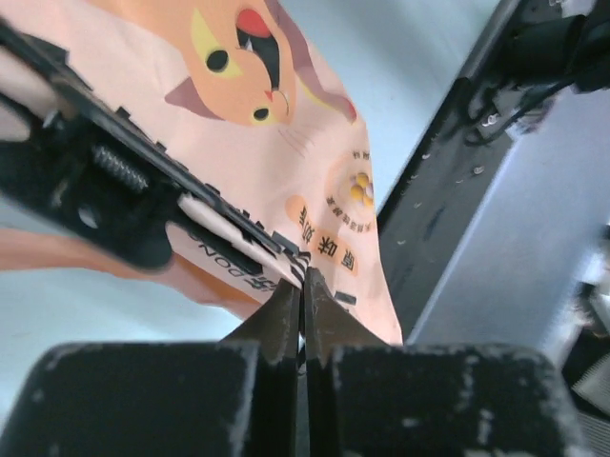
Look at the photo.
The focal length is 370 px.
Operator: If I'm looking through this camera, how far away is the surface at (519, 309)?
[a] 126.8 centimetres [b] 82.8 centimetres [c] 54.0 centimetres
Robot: c
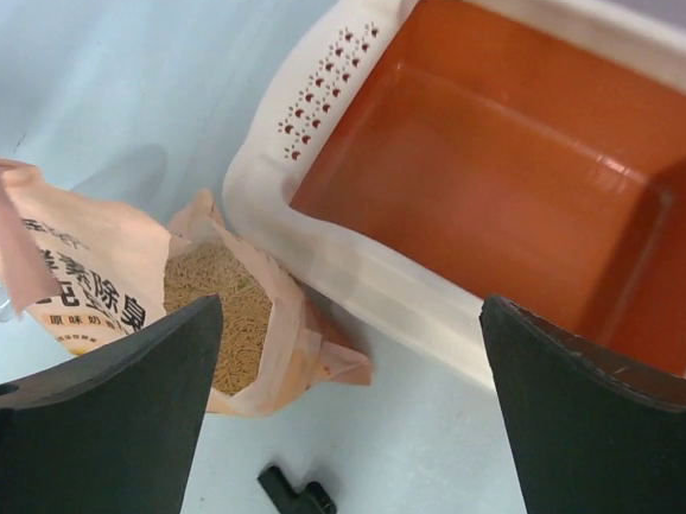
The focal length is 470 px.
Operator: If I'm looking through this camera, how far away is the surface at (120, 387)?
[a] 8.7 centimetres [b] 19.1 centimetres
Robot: a
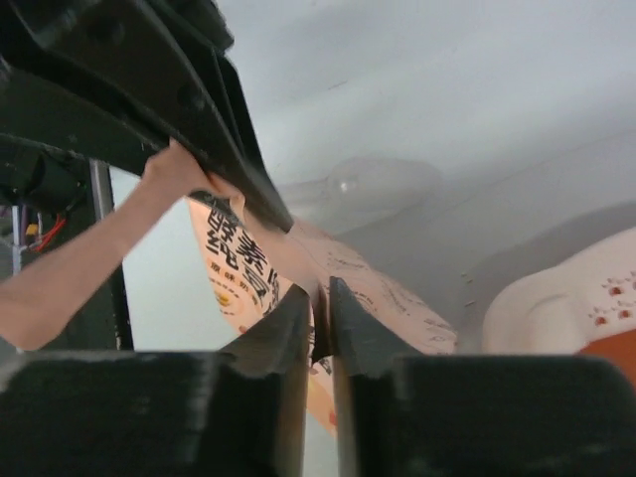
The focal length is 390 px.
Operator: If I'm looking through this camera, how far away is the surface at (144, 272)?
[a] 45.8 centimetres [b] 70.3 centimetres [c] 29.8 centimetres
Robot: a
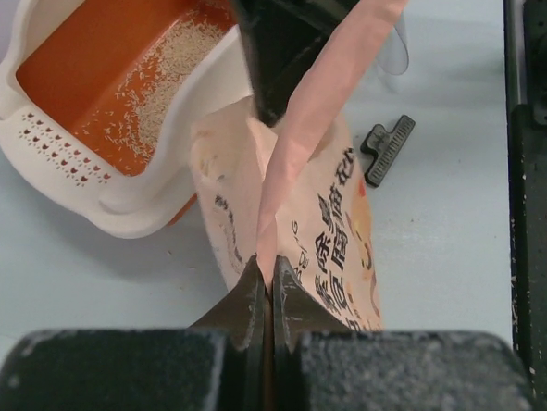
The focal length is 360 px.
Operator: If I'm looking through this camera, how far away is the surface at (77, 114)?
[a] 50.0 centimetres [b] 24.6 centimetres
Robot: a
